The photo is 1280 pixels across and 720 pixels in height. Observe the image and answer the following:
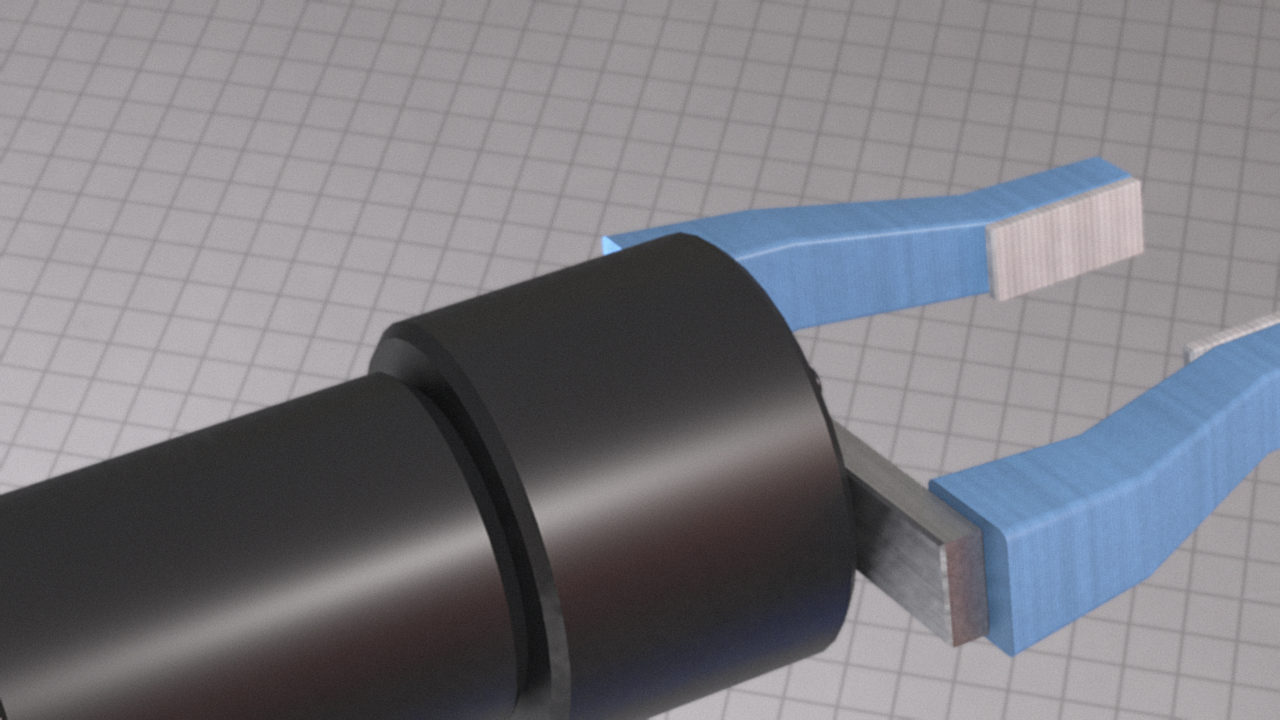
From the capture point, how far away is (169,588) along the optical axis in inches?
14.40

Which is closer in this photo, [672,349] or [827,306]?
[672,349]

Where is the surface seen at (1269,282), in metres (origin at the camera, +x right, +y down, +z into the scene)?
(0.191, -0.023, 0.967)

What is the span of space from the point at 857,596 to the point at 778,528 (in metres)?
0.503

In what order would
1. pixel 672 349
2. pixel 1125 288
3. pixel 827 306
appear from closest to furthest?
pixel 672 349 < pixel 827 306 < pixel 1125 288

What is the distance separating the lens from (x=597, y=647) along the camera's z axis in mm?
381

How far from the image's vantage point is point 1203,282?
967mm

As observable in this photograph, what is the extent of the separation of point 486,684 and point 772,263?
0.095 meters

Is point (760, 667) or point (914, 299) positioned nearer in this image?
point (760, 667)

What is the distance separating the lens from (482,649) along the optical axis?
0.380 m

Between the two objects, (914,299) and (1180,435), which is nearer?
(1180,435)

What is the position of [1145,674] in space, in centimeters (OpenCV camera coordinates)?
(13.7, 8.5, 86.7)

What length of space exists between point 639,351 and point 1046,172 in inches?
4.06

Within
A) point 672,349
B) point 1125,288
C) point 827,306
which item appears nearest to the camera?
point 672,349

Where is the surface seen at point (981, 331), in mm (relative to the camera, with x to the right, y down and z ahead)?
(102, -9, 954)

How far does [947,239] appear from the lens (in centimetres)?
45.5

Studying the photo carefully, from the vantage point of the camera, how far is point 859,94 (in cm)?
102.6

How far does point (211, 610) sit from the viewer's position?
36.6cm

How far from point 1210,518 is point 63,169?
14.70 inches

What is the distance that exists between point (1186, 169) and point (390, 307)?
0.253 meters

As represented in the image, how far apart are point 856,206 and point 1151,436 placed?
0.083 metres

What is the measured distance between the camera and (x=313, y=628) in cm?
37.0

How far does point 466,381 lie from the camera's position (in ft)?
1.253
